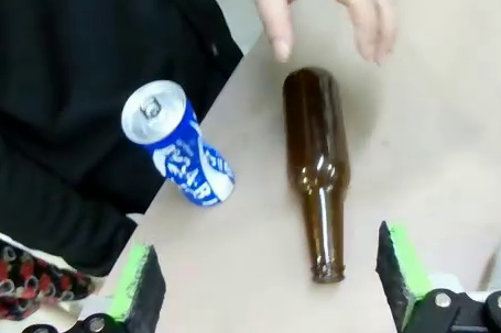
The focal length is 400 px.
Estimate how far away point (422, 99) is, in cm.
37.1
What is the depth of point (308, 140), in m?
0.322
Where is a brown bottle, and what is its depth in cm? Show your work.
Pixel: (316, 139)
Opposite edges: (289, 177), (349, 173)
Apparent size = √((349 − 289)² + (177 − 173)²) = 60 px
Real size ≈ 5.0 cm
Distance from the camera = focal length × real size ÷ apparent size = 400 × 5.0 ÷ 60 = 33.3 cm
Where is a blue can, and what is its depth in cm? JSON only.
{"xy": [159, 119], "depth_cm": 27.4}
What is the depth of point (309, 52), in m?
0.438
